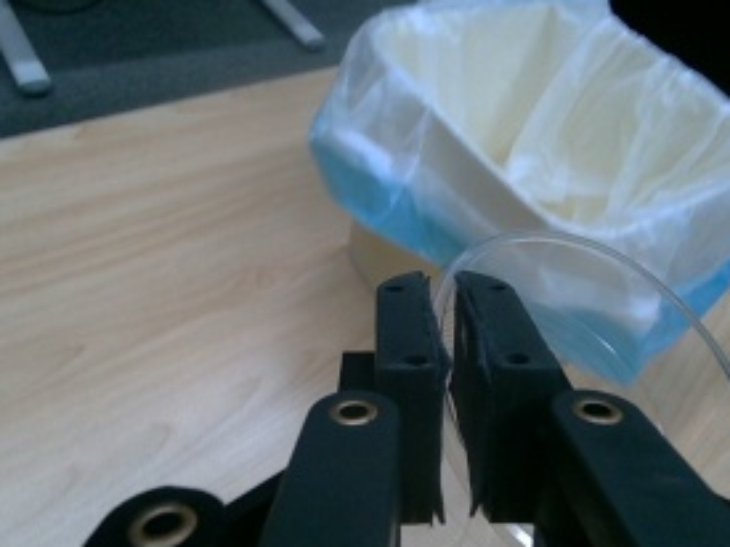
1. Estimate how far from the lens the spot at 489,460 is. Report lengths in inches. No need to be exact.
roughly 3 inches
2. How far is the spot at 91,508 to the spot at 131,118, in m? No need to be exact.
roughly 0.27 metres
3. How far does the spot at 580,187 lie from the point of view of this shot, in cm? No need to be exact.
roughly 36 centimetres
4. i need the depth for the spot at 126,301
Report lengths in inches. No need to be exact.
roughly 13 inches
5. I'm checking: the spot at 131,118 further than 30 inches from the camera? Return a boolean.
false
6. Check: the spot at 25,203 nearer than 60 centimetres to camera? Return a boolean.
true
